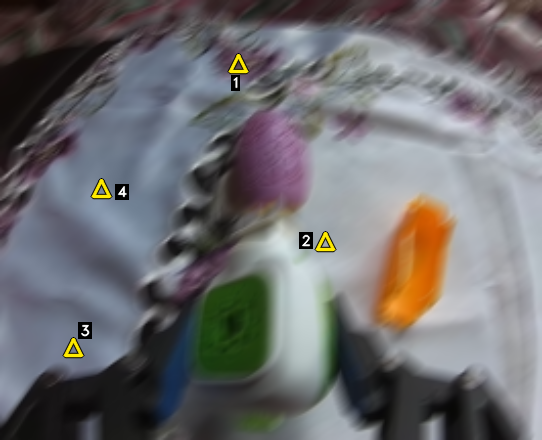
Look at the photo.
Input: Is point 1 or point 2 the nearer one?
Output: That's point 2.
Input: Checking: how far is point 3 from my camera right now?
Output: I'd estimate 11.9 cm.
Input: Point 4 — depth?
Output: About 17.0 cm.
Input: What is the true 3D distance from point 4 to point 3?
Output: They're about 10.4 cm apart.
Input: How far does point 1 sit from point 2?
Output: I'd say 19.0 cm.
